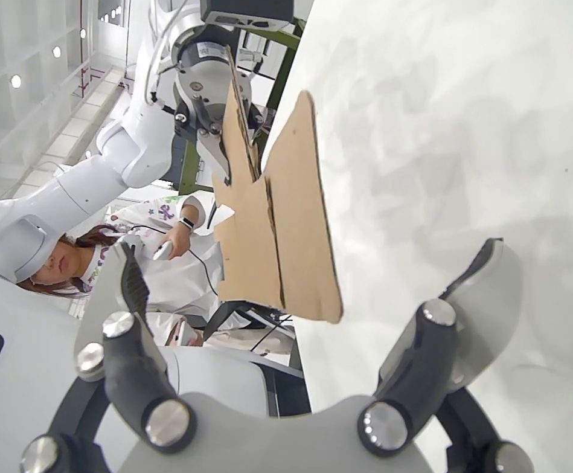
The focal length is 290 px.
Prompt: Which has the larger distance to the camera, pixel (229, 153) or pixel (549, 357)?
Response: pixel (229, 153)

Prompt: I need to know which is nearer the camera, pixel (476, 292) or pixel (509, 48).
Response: pixel (476, 292)

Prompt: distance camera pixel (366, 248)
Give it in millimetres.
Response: 319

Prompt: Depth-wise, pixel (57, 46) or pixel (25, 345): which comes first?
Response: pixel (25, 345)

